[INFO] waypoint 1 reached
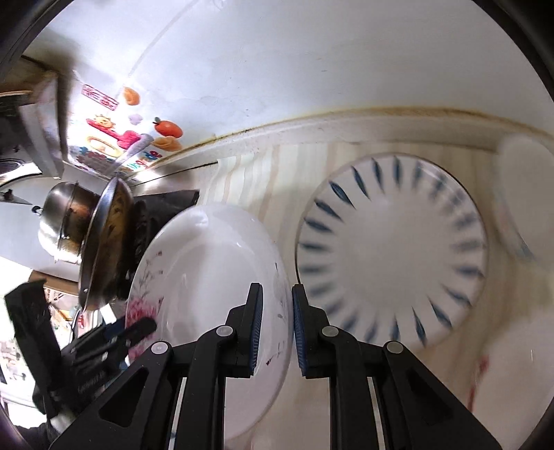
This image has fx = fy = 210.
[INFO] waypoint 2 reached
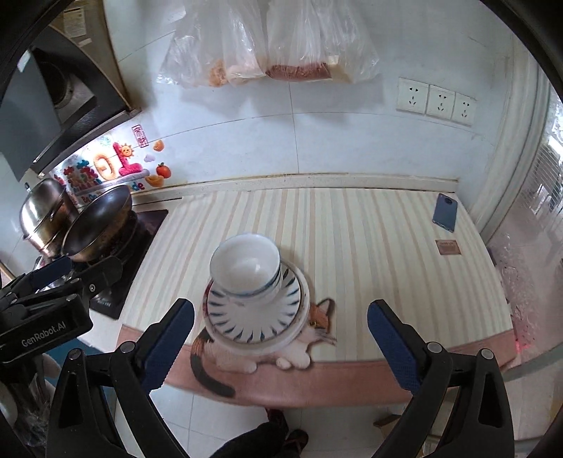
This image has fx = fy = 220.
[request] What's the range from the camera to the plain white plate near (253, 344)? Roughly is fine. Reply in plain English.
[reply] 33cm from the camera.
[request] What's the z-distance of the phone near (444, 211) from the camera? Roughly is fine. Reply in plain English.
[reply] It's 51cm away.
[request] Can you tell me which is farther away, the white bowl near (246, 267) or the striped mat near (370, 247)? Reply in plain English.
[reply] The striped mat sits farther back.
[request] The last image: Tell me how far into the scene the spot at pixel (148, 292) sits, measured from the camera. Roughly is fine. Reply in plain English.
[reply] Looks like 47cm.
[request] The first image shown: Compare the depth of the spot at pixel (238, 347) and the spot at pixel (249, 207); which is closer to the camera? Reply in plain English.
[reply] The spot at pixel (238, 347), I think.
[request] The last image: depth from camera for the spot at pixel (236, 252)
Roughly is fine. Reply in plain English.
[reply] Looks like 38cm.
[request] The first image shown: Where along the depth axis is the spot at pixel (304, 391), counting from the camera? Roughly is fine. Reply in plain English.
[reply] 18cm, roughly.
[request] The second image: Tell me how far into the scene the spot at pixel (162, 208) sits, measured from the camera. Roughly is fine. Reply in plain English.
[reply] The spot at pixel (162, 208) sits about 69cm away.
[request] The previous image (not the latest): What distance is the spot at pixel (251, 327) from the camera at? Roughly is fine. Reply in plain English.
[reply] Looks like 8cm.
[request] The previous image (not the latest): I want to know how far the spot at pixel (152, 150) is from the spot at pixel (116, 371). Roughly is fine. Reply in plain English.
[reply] roughly 43cm
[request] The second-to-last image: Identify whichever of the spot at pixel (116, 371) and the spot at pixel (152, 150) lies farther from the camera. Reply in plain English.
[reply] The spot at pixel (152, 150), by depth.
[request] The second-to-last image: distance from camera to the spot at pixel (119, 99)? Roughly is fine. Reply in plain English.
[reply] It's about 21cm away.
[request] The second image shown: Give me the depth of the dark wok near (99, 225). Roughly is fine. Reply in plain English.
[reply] That's 56cm.
